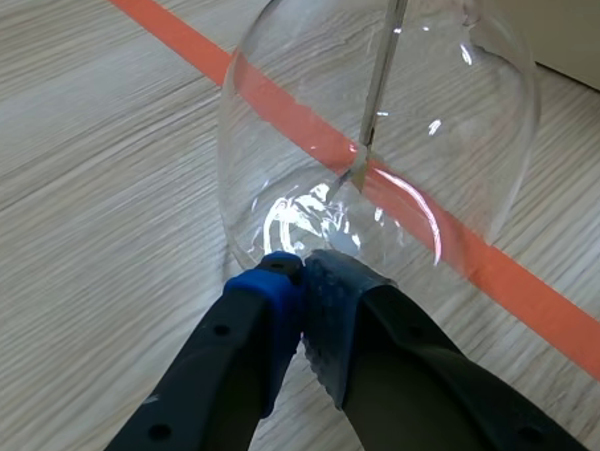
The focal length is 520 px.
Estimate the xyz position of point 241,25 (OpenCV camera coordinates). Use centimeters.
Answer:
(-3.2, -10.7, 28.3)

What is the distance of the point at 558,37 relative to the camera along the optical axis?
259mm

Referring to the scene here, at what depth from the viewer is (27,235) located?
0.193 metres

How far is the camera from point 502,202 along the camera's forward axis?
20.7 cm

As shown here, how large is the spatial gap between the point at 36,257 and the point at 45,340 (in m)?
0.036

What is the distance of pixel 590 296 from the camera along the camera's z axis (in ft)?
0.616

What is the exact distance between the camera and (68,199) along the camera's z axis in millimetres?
204

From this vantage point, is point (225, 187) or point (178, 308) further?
point (225, 187)

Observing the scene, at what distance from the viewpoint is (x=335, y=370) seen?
0.128 metres

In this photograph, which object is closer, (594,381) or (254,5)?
(594,381)

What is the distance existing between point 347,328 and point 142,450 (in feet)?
0.195

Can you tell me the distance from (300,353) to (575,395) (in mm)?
87

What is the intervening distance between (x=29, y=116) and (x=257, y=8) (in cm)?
13.6

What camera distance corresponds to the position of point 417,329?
0.108 meters

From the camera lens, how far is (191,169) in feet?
0.712

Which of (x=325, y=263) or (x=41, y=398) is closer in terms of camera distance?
(x=325, y=263)

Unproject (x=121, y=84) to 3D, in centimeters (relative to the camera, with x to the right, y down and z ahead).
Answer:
(-8.6, -6.8, 24.9)
